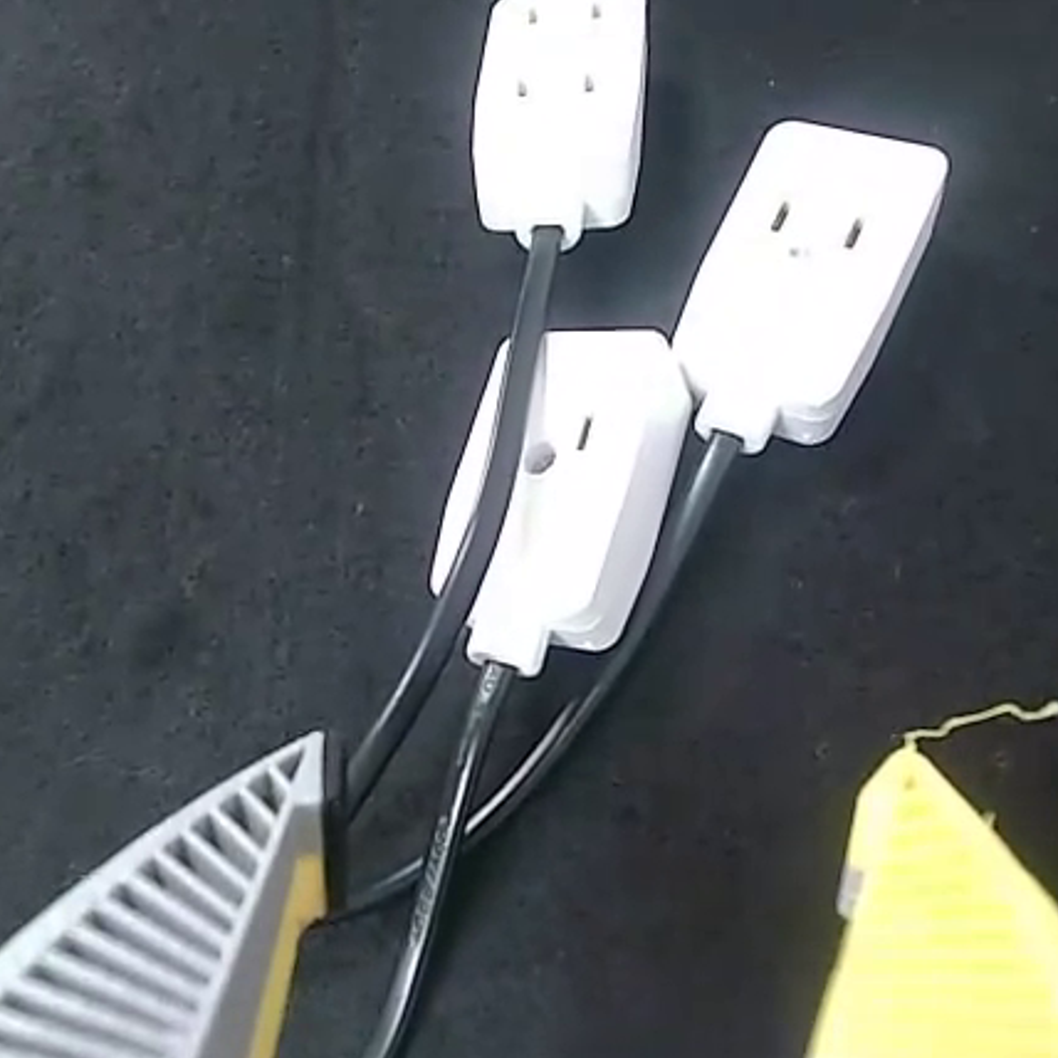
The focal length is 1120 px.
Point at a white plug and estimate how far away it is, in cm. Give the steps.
Position in the image: (826, 228)
Opposite edges: (734, 433), (866, 137)
Apparent size = √((866 − 734)² + (433 − 137)²) = 324 px
Real size ≈ 5.4 cm
Depth = focal length × real size / apparent size = 1120 × 5.4 / 324 = 18.7 cm
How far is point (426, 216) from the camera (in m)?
0.22
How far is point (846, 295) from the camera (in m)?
0.17
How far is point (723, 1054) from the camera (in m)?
0.15
